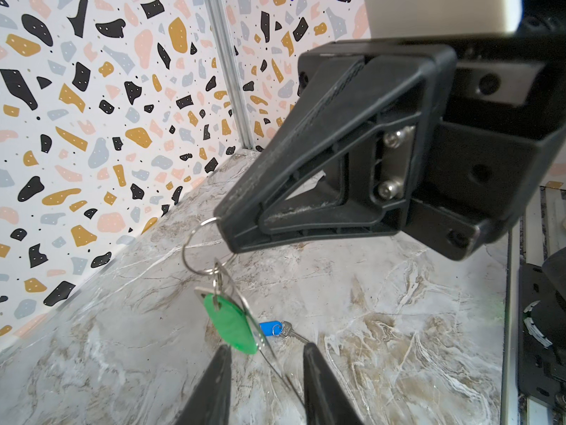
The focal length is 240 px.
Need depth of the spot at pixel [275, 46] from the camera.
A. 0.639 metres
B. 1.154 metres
A.
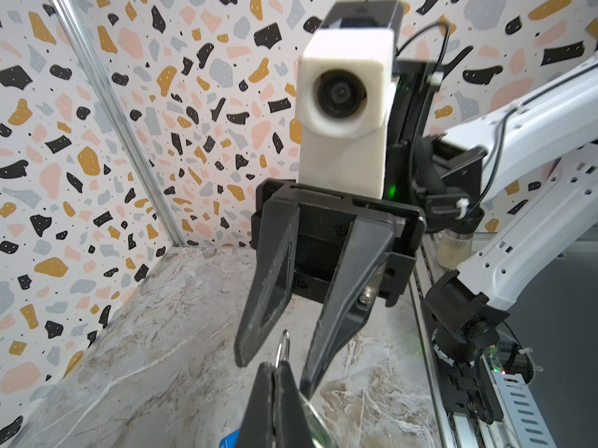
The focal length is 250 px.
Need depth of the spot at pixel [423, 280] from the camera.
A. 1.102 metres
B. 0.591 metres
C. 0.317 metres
B.
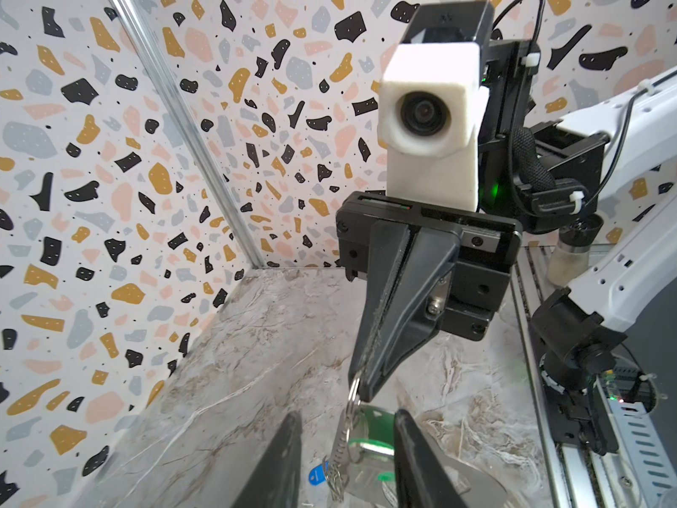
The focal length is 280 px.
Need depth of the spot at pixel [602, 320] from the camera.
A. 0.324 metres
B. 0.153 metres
A.
